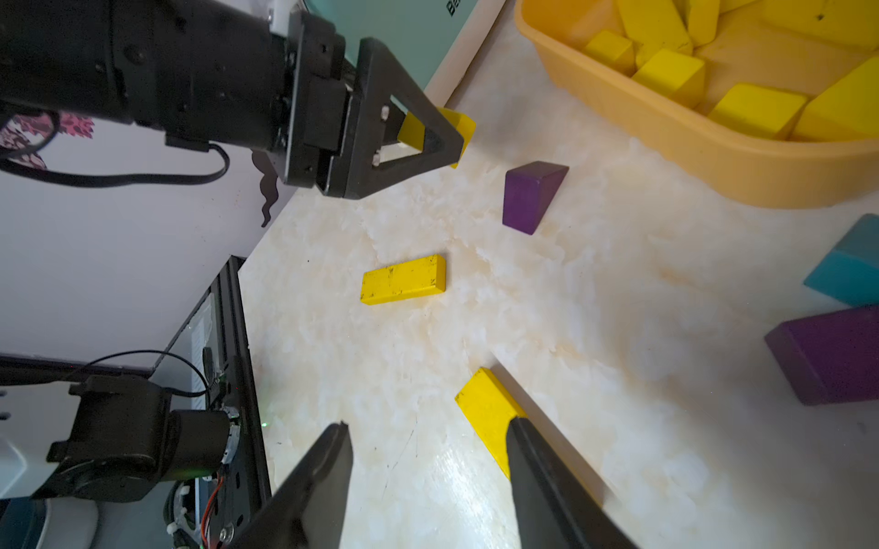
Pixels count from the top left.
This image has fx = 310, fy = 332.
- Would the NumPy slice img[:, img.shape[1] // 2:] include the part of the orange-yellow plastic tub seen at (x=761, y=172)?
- Yes.
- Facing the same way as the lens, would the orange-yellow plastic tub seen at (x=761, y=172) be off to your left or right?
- Right.
